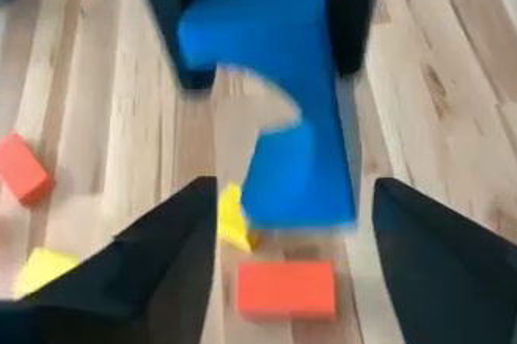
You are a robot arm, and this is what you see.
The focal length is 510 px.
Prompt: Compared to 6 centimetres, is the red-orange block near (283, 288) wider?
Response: No.

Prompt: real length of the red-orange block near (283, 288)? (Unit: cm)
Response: About 5.9 centimetres.

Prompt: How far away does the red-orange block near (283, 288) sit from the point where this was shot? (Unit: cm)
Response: About 31.3 centimetres.

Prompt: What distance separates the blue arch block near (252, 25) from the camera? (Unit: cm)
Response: About 9.9 centimetres.

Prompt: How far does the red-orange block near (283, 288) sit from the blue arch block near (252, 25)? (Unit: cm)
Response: About 24.9 centimetres.

